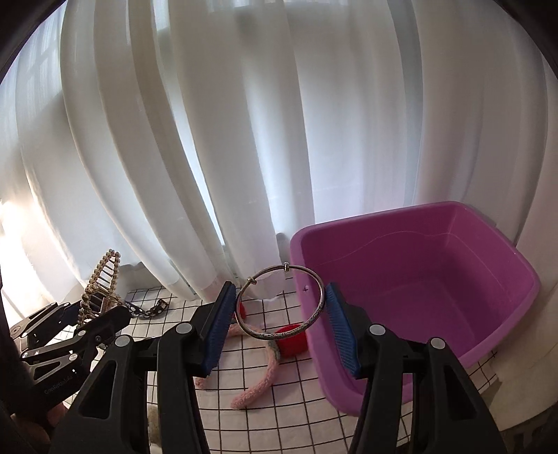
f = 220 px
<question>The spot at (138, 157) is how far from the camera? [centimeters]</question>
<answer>25.1</answer>
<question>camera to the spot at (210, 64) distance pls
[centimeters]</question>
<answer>19.5</answer>
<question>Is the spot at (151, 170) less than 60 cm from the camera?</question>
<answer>Yes</answer>
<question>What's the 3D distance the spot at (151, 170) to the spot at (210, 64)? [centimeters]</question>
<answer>17.7</answer>
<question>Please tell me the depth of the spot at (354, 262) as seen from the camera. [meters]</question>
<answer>0.346</answer>
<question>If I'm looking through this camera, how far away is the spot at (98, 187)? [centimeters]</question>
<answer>26.4</answer>
